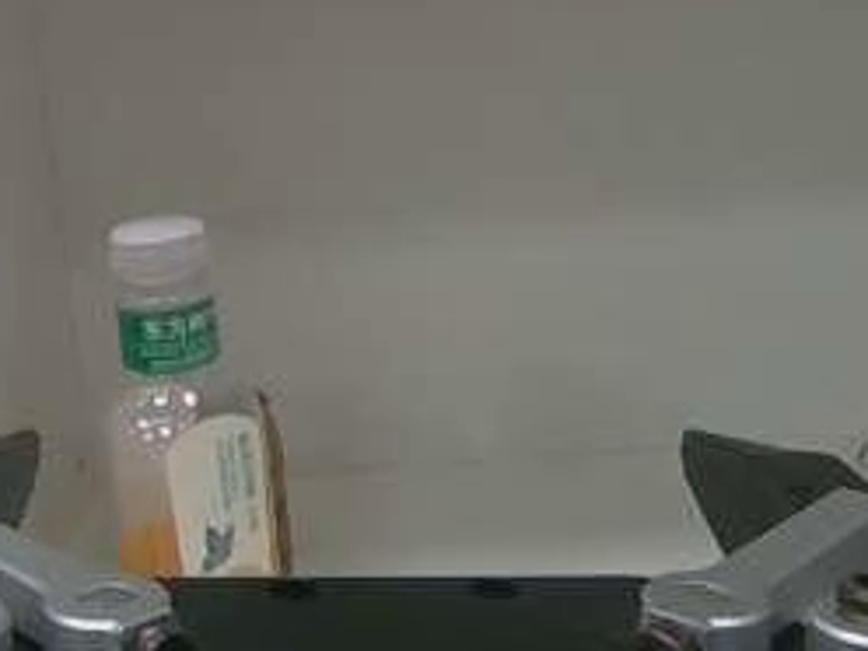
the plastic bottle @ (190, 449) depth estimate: 551 millimeters
